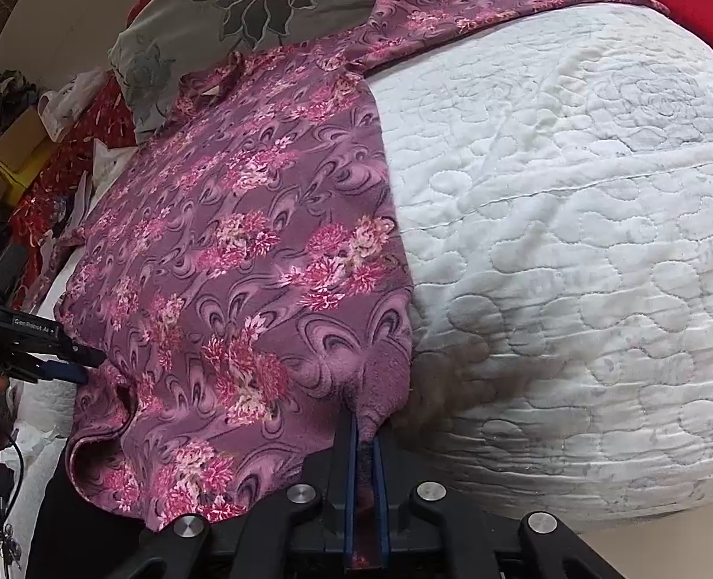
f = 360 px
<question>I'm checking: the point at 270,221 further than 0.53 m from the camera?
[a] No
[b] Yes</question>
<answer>a</answer>
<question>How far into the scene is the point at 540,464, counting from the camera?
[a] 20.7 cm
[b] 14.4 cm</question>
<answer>b</answer>
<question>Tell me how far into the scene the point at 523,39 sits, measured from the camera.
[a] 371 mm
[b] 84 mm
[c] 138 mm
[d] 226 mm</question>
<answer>d</answer>
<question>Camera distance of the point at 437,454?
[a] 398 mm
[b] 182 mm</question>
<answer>b</answer>
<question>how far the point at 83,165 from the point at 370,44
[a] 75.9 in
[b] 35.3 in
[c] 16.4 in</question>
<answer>b</answer>
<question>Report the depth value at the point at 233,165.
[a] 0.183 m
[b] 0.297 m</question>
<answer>b</answer>
